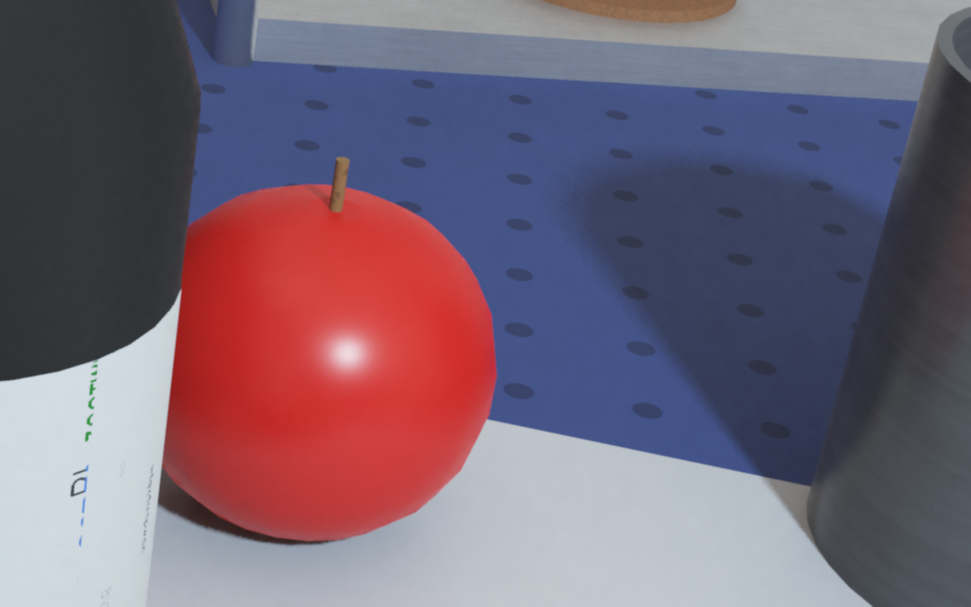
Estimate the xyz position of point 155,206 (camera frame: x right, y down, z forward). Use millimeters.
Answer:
(-36, -11, 231)

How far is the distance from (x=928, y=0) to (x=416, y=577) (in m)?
0.414

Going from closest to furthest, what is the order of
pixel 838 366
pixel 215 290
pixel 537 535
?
1. pixel 215 290
2. pixel 537 535
3. pixel 838 366

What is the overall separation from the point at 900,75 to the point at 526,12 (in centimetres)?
12.5

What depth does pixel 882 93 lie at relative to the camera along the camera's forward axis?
2.261 ft

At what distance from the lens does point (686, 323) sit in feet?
1.714

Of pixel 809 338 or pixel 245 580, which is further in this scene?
pixel 809 338

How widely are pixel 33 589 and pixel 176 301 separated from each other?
0.037 meters

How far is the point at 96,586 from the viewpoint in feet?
0.817

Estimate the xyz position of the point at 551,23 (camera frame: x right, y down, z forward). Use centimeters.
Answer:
(2.1, -8.8, 66.1)

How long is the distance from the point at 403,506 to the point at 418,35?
0.892 feet

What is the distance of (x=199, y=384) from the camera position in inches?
14.88

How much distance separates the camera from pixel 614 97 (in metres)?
0.651

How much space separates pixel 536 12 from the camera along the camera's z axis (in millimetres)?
668

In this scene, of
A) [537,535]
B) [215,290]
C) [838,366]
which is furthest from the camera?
[838,366]

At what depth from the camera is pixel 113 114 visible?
0.221m

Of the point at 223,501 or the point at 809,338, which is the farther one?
the point at 809,338

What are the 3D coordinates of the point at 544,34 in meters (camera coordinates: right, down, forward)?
(0.018, -0.083, 0.651)

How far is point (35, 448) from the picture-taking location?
0.231 m

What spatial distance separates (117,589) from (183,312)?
5.21 inches

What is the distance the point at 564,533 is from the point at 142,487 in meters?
0.188

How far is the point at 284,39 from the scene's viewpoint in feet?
2.061
